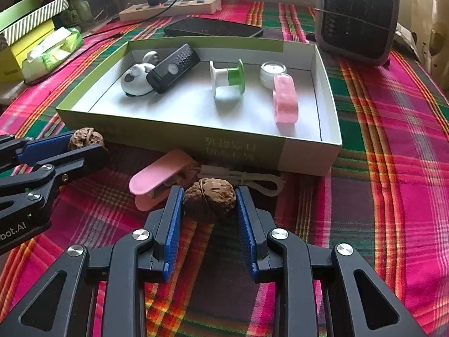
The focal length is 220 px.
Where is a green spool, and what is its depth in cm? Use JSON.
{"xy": [232, 75], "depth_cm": 19.5}
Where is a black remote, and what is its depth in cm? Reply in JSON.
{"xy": [174, 69], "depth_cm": 22.3}
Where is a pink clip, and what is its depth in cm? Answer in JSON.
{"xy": [160, 178], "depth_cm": 13.2}
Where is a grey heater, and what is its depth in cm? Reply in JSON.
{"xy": [357, 13], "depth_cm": 19.5}
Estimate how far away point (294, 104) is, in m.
0.164
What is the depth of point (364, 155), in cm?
14.8
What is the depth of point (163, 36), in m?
0.348
